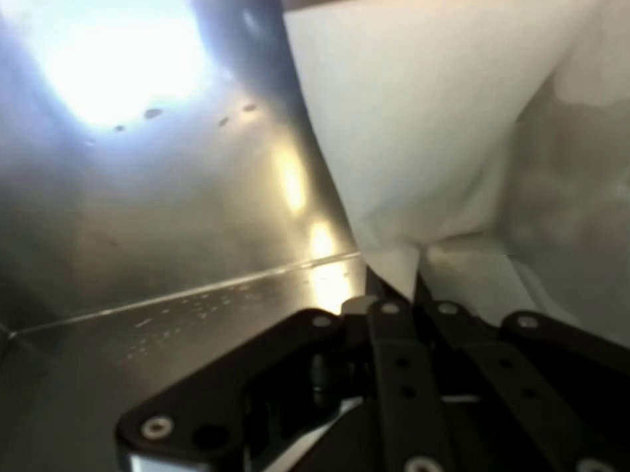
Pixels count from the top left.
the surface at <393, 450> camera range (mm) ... 72
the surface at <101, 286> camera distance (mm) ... 202
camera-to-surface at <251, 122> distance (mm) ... 151
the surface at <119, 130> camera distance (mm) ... 149
